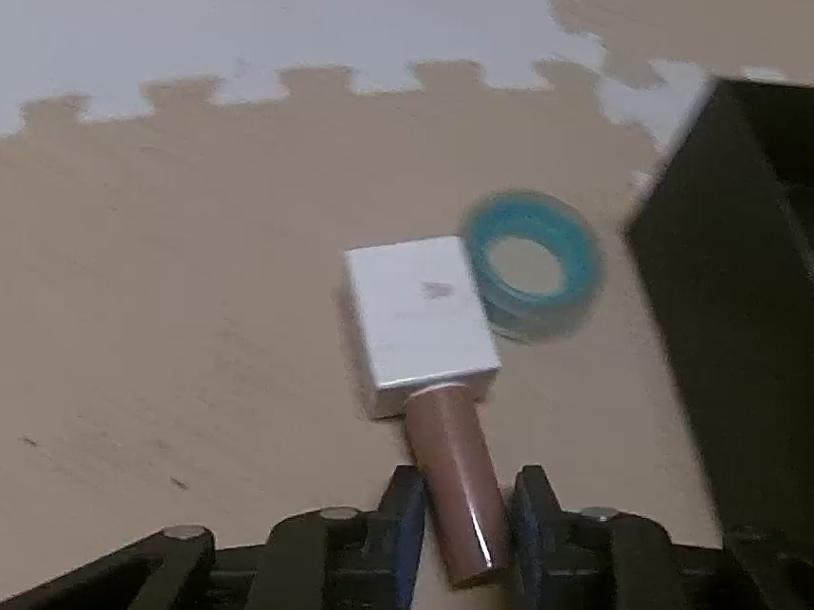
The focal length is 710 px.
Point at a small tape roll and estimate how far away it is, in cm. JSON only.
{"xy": [511, 215], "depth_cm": 20.9}
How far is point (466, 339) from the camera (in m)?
0.174
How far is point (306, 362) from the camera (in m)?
0.183
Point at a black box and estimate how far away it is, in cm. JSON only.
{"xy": [758, 352], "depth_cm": 16.0}
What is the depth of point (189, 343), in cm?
17.8
